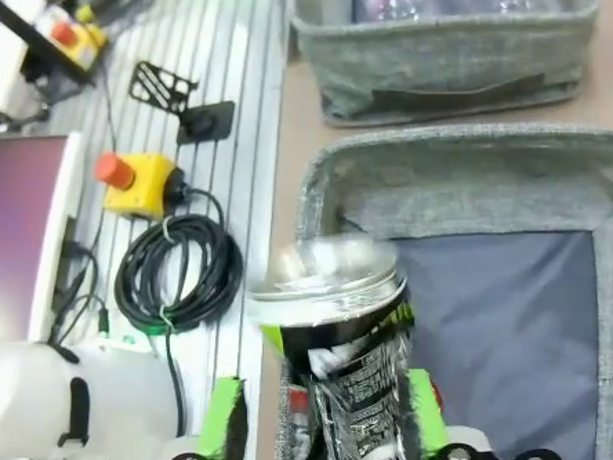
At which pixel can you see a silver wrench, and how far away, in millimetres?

I don't see any silver wrench in this image.

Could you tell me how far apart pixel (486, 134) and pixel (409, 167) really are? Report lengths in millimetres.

Somewhere around 74 millimeters.

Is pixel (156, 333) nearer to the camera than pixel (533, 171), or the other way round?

Pixel (533, 171) is closer.

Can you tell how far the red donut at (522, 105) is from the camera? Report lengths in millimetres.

I'd need a view that shows the red donut, and this one doesn't.

